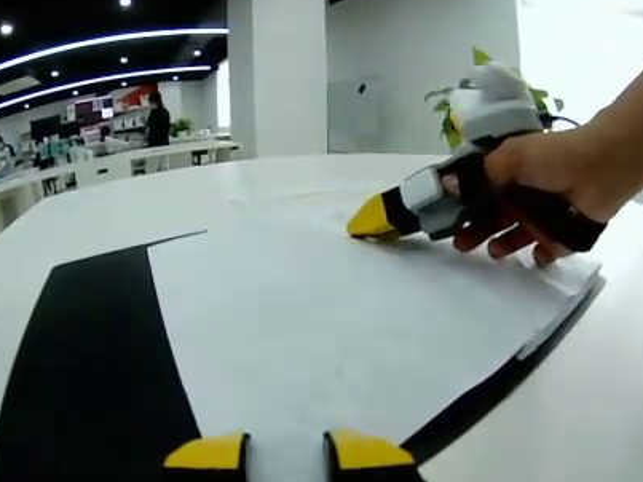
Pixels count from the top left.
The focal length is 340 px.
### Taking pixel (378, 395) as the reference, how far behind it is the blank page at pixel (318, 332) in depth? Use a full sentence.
The additional distance from the camera to the blank page at pixel (318, 332), beyond pixel (378, 395), is 4.4cm.

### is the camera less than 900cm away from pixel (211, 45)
Yes.

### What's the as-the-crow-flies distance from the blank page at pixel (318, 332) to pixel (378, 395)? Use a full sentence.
distance from the blank page at pixel (318, 332) to pixel (378, 395) is roughly 5.5cm

